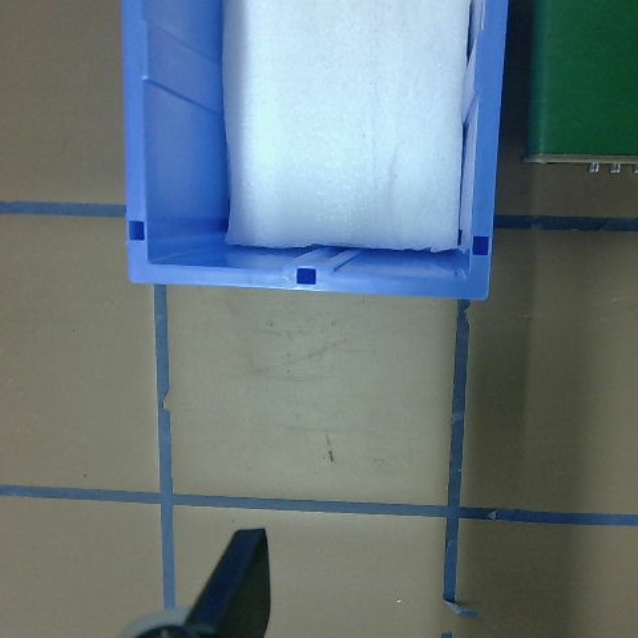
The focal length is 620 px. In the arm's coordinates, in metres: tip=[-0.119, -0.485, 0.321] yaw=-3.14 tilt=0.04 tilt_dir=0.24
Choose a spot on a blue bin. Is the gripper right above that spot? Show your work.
Blue bin: at (307, 274)
Going straight down, the gripper lands at: (440, 342)
Offset right in the image ≈ -0.073 m
Offset up in the image ≈ 0.062 m
Image right, in the arm's axes = (cos(yaw), sin(yaw)) = (cos(-3.14), sin(-3.14)) = (-1.000, -0.002)
Image up, in the arm's axes = (-sin(yaw), cos(yaw)) = (0.002, -1.000)
Move = offset right × image right + offset up × image up = -0.073 × (-1.000, -0.002) + 0.062 × (0.002, -1.000) = (0.073, -0.062) m
Target = tip + move = (-0.119, -0.485) + (0.073, -0.062) = (-0.046, -0.547) m
Length of the move = √(0.073² + (-0.062)²) = 0.096 m
Lined up (within 0.02 m)? 0.096 ≥ 0.02, so no
